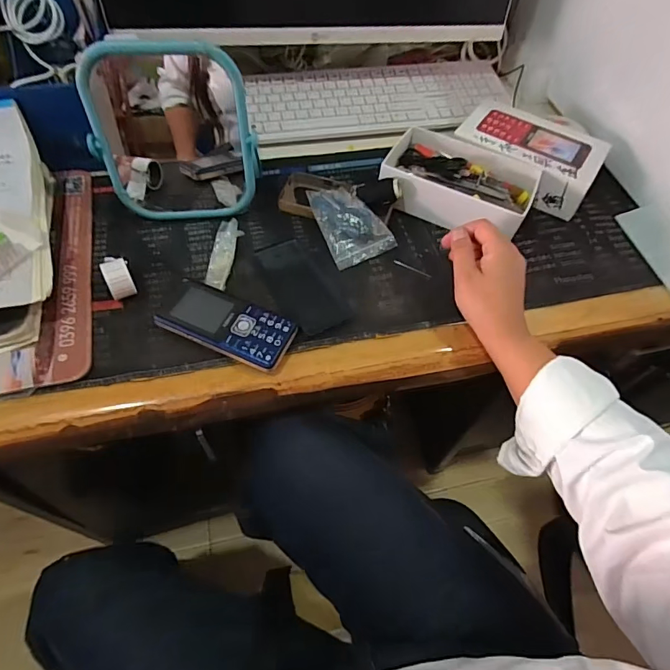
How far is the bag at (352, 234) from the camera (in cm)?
50.6
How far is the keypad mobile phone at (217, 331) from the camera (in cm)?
42.8
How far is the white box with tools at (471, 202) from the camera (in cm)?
53.4
